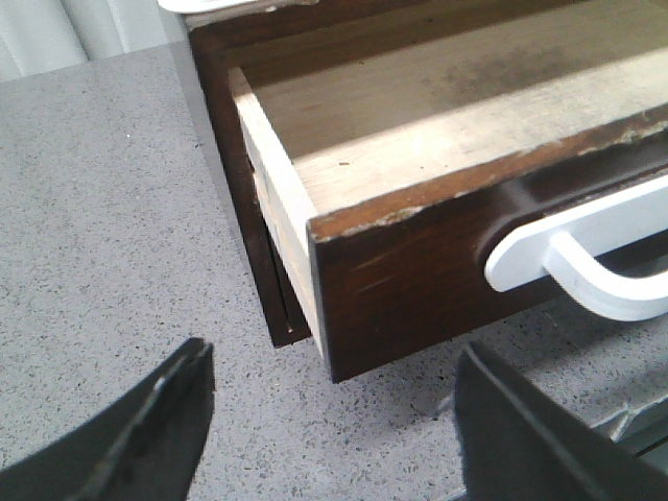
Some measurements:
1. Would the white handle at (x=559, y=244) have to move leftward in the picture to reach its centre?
Yes
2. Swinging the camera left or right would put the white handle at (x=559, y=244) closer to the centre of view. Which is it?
Right
